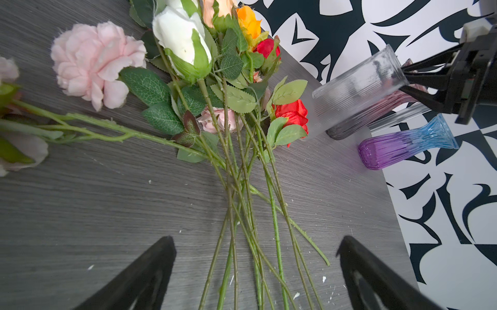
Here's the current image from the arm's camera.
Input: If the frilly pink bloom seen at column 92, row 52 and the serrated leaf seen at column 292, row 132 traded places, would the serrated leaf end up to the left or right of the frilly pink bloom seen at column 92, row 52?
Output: left
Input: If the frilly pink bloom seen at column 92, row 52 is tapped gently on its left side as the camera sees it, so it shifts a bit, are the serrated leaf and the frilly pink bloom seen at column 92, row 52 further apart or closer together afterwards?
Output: closer together
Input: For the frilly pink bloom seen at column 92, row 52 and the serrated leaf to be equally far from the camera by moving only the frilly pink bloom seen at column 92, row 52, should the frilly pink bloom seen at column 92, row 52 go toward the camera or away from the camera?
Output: away from the camera
